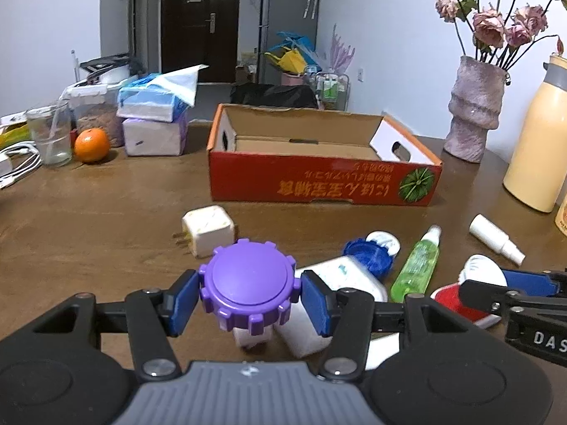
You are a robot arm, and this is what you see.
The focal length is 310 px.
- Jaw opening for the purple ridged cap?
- 4.5 cm
